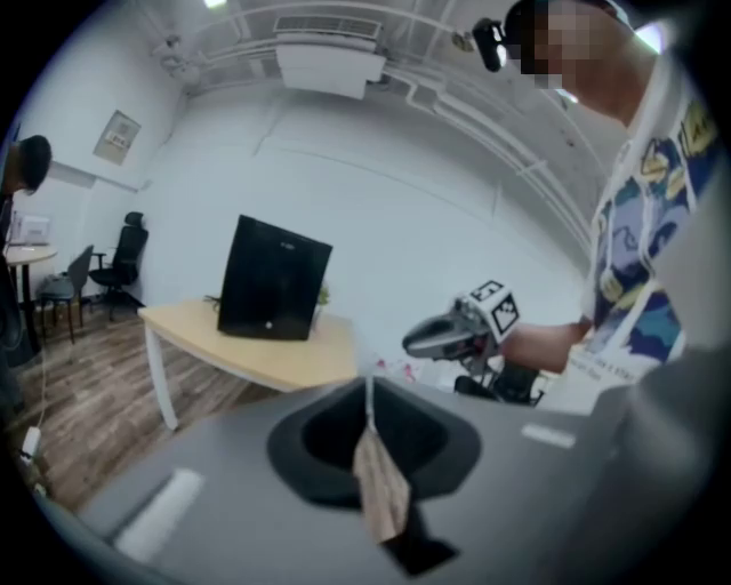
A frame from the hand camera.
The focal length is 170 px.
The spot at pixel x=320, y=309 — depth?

Approximately 102 cm

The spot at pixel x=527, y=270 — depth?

Approximately 169 cm

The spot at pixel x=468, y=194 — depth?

Approximately 152 cm

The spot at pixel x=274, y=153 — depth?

Approximately 128 cm

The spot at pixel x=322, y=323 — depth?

Approximately 118 cm

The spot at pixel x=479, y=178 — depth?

Approximately 151 cm

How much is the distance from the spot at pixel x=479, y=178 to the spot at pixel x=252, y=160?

Approximately 237 cm

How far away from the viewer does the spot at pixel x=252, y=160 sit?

Approximately 126 cm

